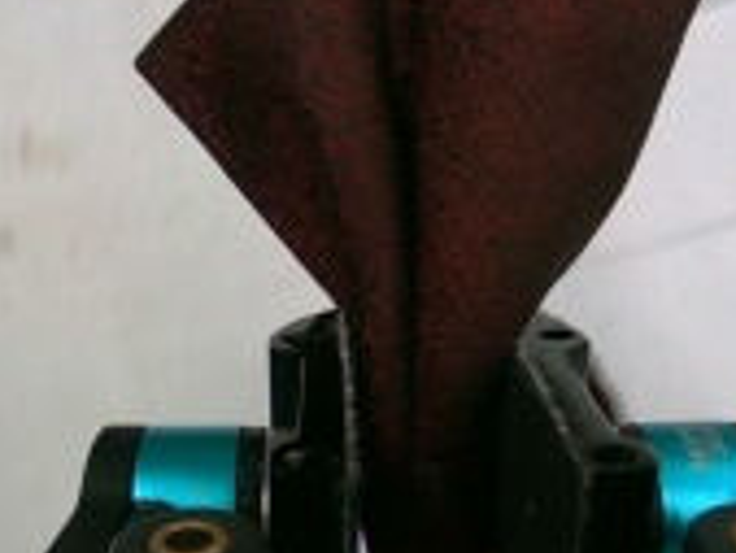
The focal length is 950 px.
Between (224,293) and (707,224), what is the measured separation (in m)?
0.125

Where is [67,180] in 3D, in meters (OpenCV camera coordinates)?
(-0.083, -0.026, 0.262)

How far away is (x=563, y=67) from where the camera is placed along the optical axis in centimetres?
9.2

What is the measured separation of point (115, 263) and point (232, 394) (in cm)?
5.1

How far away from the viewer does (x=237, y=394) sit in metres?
0.224

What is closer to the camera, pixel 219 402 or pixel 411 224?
pixel 411 224

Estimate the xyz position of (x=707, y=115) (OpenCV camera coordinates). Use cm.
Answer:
(9.2, -4.4, 26.8)

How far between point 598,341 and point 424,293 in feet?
0.474

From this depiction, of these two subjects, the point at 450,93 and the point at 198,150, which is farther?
the point at 198,150

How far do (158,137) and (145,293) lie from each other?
0.052 meters

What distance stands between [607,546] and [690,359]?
161 mm

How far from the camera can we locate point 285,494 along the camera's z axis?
0.247 ft

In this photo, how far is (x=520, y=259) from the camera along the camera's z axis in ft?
0.312

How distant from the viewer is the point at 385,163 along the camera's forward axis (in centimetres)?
9.3

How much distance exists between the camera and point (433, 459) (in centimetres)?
9.6

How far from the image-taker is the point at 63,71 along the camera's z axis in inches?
11.21

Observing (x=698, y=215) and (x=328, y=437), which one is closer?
(x=328, y=437)

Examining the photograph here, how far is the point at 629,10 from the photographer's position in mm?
93

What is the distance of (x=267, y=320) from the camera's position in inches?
9.26

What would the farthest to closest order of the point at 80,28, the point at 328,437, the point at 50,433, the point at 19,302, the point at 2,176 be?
the point at 80,28 > the point at 2,176 > the point at 19,302 > the point at 50,433 > the point at 328,437

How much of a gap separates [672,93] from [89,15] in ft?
0.577

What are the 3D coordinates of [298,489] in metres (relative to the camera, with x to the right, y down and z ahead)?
(-0.006, 0.017, 0.075)

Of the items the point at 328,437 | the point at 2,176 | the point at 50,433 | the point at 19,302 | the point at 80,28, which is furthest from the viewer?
the point at 80,28
